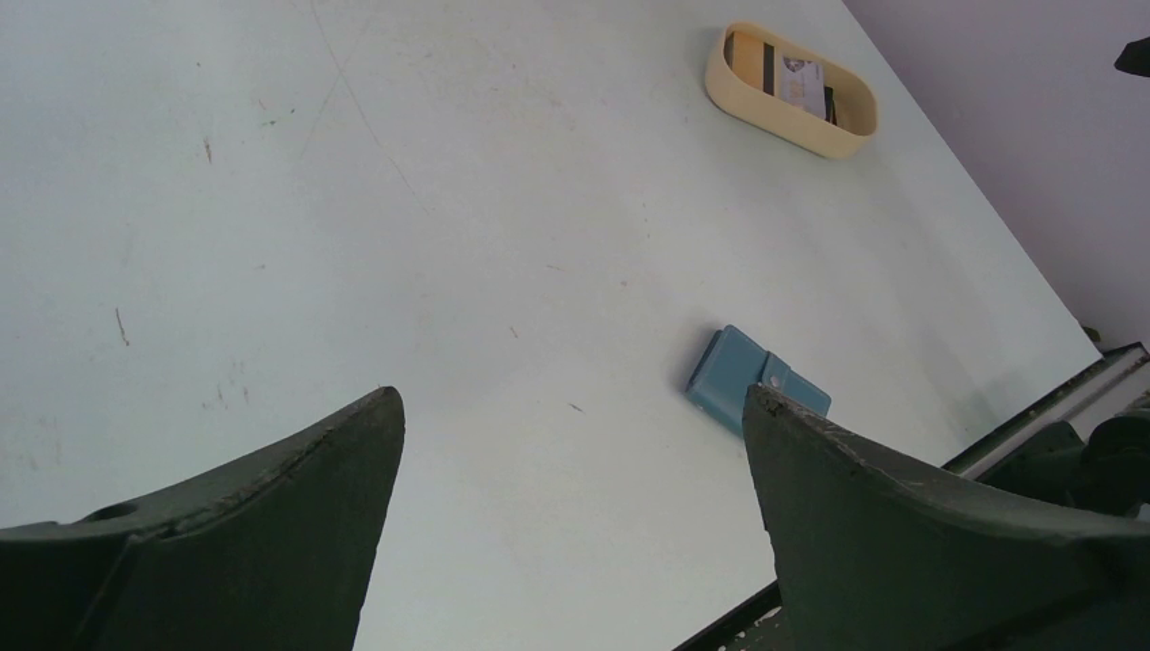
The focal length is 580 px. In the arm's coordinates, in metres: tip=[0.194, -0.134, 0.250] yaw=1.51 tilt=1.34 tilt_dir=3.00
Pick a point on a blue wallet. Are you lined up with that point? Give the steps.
Blue wallet: at (737, 365)
Where the gripper would land, going straight down: (452, 518)
Offset right in the picture ≈ 0.203 m
Offset up in the picture ≈ 0.118 m
Picture right, in the arm's axes = (cos(yaw), sin(yaw)) = (cos(1.51), sin(1.51)) = (0.061, 0.998)
Picture up, in the arm's axes = (-sin(yaw), cos(yaw)) = (-0.998, 0.061)
Move = offset right · picture right + offset up · picture up = 0.203 · (0.061, 0.998) + 0.118 · (-0.998, 0.061) = (-0.105, 0.210) m
Target = tip + move = (0.194, -0.134) + (-0.105, 0.210) = (0.089, 0.076) m
Length of the move = √((-0.105)² + 0.210²) = 0.235 m
Lined up (within 0.02 m)? 0.235 ≥ 0.02, so no
